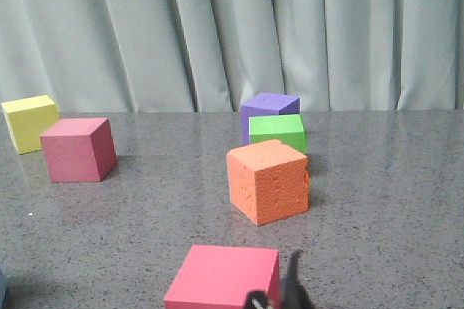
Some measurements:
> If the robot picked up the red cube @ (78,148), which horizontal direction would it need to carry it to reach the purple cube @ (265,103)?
Right
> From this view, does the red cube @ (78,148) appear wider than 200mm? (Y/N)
N
